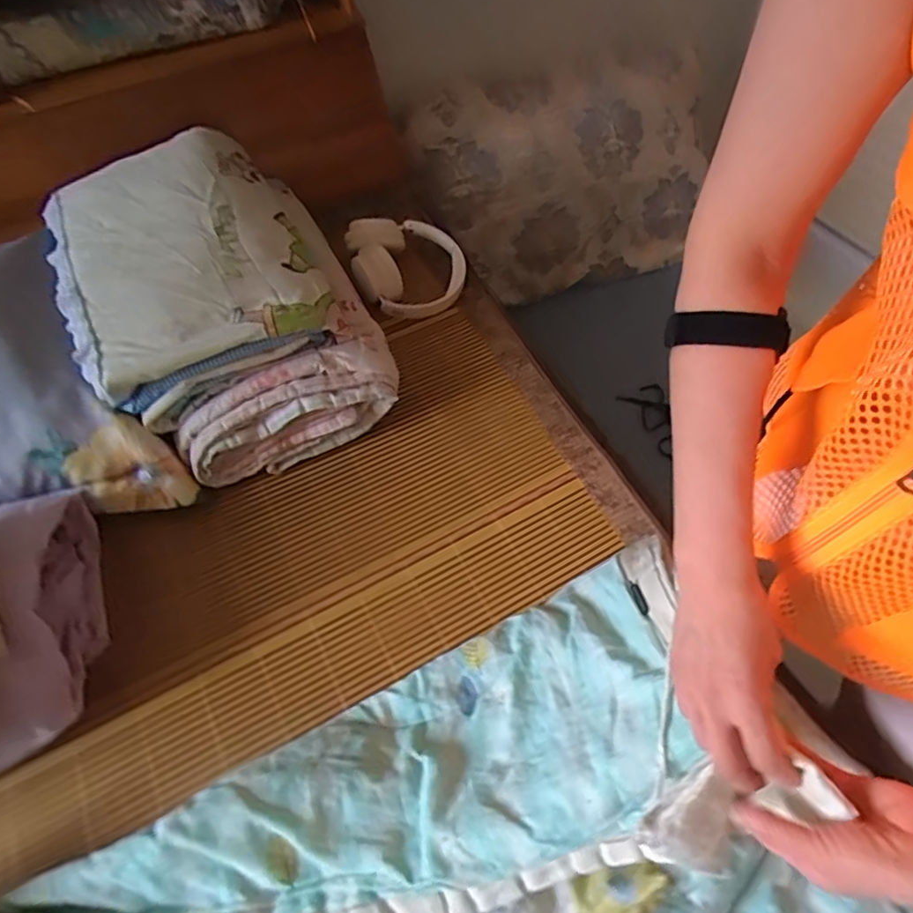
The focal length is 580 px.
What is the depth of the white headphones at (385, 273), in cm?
89.0
